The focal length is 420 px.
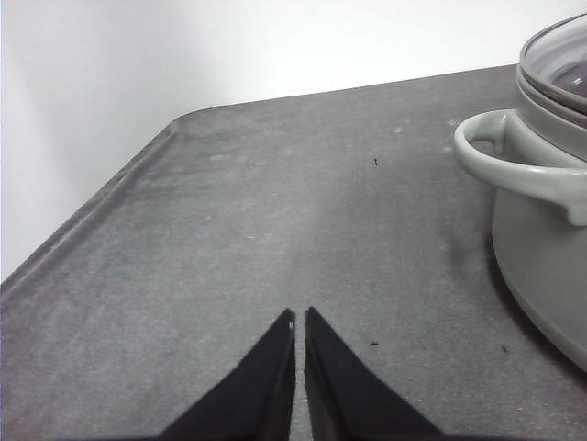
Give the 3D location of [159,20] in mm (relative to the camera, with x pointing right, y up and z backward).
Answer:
(-236, 335, -700)

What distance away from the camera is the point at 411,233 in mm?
354

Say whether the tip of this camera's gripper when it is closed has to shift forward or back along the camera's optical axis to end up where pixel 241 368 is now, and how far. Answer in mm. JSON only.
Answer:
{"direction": "back", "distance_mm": 35}

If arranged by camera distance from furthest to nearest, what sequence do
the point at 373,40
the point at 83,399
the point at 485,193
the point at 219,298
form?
the point at 373,40 → the point at 485,193 → the point at 219,298 → the point at 83,399

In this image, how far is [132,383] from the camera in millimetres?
276

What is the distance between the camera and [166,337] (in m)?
0.306

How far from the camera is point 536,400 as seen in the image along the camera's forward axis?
217mm

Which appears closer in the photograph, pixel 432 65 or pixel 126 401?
pixel 126 401

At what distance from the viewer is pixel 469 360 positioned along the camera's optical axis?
9.62 inches

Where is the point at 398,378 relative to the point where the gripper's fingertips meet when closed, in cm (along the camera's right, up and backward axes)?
(5.6, -6.2, -12.0)

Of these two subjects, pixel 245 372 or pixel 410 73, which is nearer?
pixel 245 372

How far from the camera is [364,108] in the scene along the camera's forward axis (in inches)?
24.60

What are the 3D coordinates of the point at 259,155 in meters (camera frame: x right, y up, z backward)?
(-0.055, 0.087, -0.554)

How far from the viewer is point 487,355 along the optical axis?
24.5 cm

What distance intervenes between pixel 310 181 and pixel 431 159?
0.134m

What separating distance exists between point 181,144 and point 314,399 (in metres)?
0.608

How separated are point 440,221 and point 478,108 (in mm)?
260

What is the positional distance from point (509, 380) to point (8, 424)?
0.308m

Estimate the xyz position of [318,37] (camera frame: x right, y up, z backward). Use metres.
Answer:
(0.030, 0.297, -0.676)

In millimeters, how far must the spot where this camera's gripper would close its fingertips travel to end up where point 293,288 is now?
202

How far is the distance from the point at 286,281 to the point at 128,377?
129 mm

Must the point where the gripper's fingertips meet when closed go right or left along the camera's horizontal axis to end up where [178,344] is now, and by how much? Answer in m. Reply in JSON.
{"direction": "left", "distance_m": 0.088}

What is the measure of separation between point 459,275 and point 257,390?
10.02 inches

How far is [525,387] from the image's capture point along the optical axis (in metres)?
0.225

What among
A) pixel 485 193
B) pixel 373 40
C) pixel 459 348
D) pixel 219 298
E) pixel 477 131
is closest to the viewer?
pixel 477 131

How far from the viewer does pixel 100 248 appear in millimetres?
428

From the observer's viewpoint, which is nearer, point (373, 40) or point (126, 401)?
point (126, 401)
